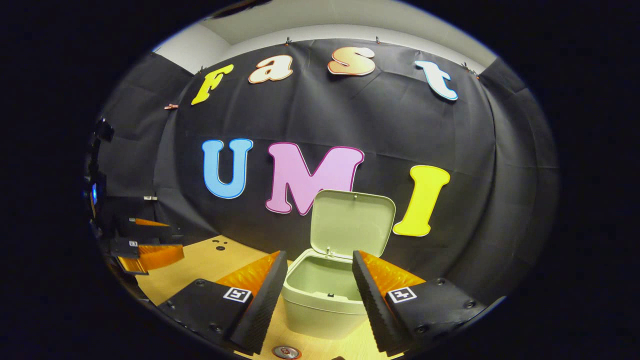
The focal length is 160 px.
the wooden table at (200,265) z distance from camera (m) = 0.484
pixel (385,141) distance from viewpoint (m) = 0.471
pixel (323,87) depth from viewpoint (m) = 0.497
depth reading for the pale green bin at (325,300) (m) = 0.225
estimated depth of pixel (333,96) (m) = 0.494
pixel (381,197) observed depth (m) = 0.317
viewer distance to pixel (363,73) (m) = 0.453
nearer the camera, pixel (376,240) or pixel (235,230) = pixel (376,240)
